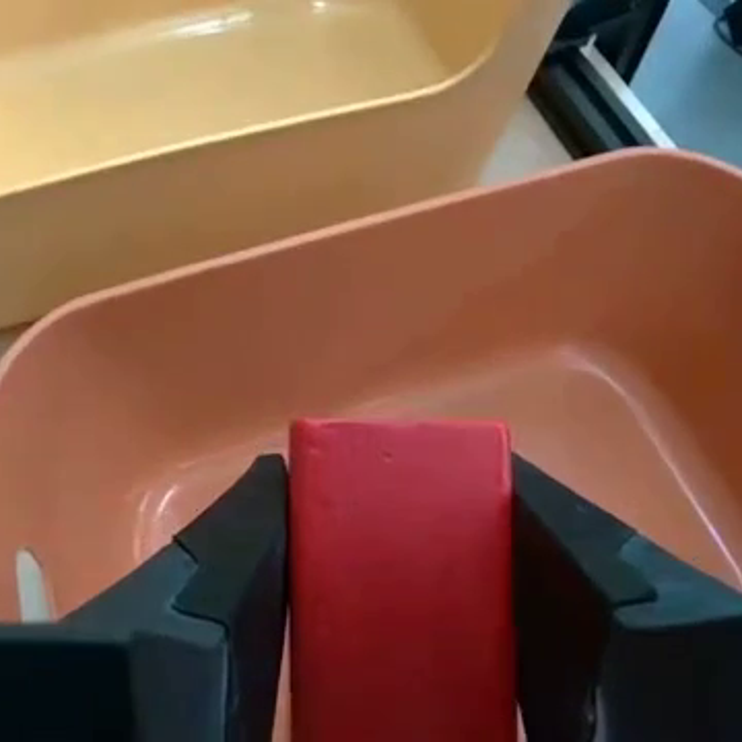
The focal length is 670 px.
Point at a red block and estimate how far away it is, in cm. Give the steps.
Pixel: (400, 516)
Endpoints: (291, 583), (512, 579)
Size in pixels = sqrt((512 - 291)^2 + (583 - 579)^2) = 221 px
Physical size: about 2.8 cm
Distance = focal length * physical size / size in pixels = 670 * 2.8 / 221 = 8.5 cm
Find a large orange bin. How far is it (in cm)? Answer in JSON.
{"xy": [555, 301], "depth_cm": 21.8}
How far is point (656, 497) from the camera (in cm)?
21.0
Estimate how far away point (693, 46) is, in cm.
165.7
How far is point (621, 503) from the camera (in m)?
0.210
